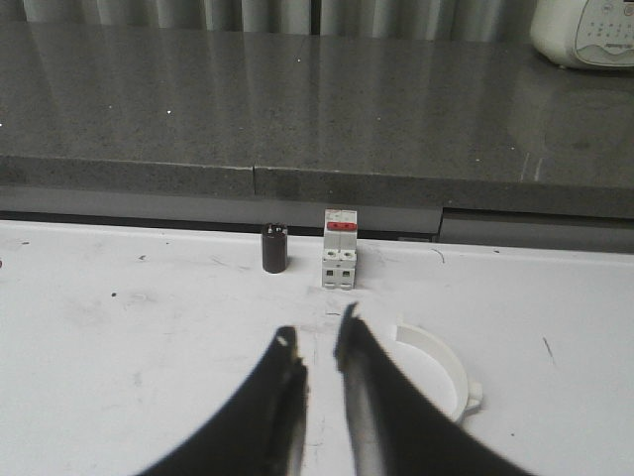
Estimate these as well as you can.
the depth at the breaker located at <338, 260>? ~51.2 cm
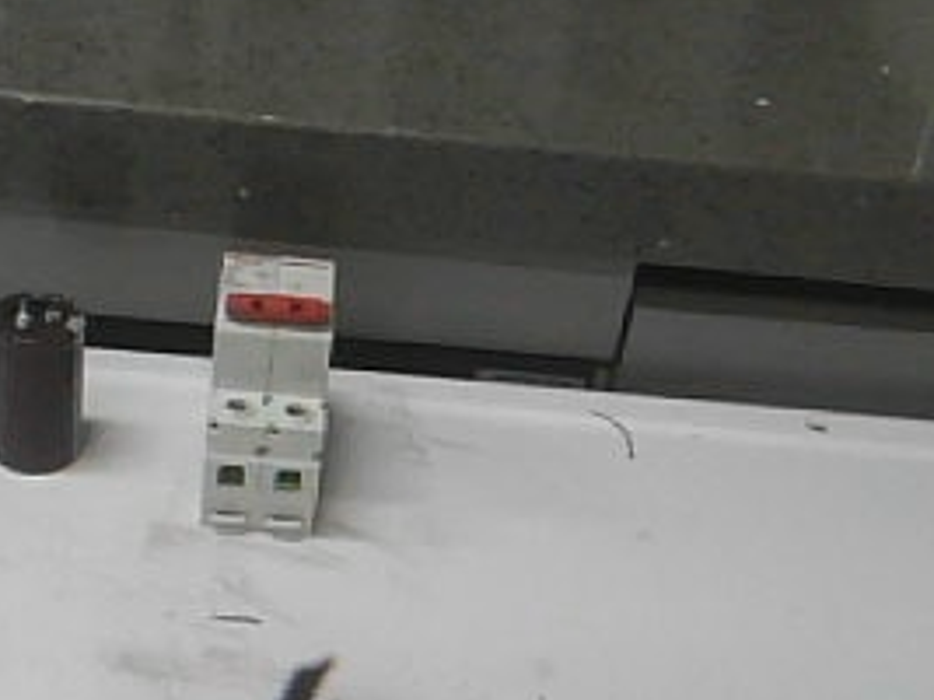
the depth at the breaker located at <281, 302>? ~50.7 cm
